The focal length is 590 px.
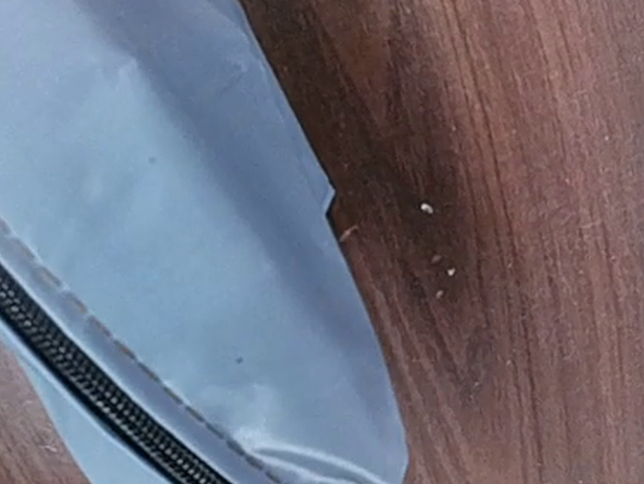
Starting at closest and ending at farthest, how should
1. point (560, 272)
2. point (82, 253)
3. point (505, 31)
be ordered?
point (82, 253) < point (505, 31) < point (560, 272)

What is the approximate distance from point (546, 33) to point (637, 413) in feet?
0.472

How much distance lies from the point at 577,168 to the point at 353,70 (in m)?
0.076

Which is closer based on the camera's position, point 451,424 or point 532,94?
point 532,94

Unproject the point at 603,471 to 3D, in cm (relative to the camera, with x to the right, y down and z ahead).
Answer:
(11.4, 8.9, 20.4)

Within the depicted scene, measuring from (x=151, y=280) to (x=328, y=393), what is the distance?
0.032 m

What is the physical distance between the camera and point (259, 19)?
153 millimetres

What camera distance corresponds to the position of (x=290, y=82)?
158mm

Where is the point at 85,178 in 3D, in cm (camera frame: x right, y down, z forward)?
(-3.2, -0.9, 7.6)

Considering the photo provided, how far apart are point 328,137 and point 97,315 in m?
0.101

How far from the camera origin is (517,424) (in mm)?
194

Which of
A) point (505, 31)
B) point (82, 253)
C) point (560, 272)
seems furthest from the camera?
point (560, 272)

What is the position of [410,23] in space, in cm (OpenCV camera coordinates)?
(2.5, -6.1, 15.7)

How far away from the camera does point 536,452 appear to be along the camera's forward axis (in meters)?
0.198

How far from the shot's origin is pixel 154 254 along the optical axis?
0.080 metres

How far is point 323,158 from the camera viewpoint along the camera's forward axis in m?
0.164

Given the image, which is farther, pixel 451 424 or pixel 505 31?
pixel 451 424

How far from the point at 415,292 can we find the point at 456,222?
2.5 centimetres

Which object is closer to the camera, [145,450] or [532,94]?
[145,450]

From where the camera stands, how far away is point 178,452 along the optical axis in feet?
0.251

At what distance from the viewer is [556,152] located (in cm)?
17.0

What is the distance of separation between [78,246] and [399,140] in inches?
4.31

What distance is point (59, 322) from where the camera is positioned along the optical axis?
7.3 cm
